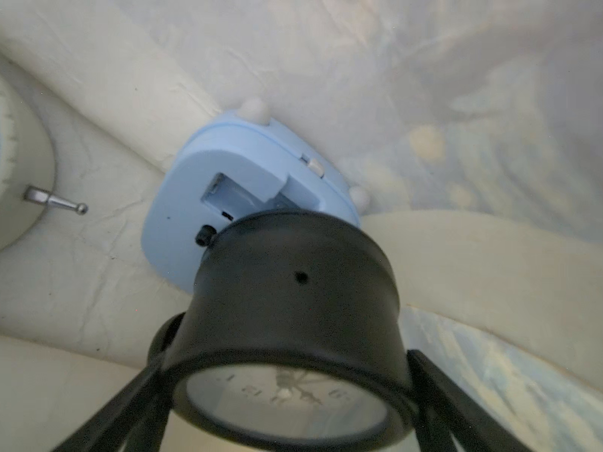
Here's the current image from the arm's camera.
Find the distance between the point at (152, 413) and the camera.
Its depth is about 7.8 centimetres.
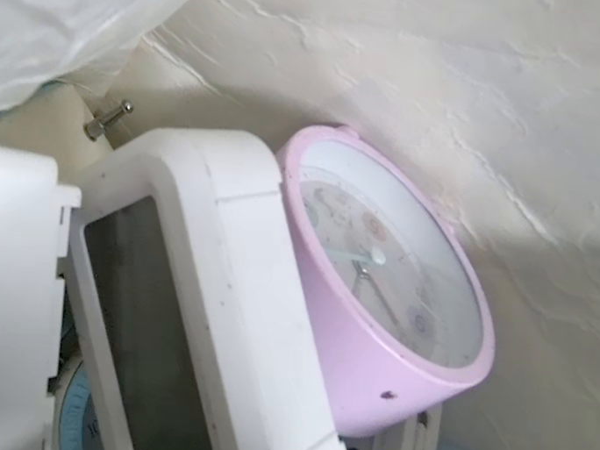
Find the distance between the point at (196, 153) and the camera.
Its depth is about 12.6 centimetres.
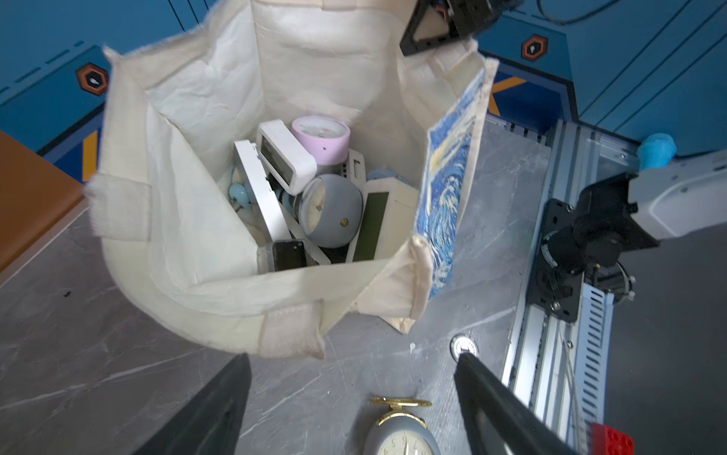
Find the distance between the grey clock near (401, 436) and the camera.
Its depth is about 28.2 centimetres.
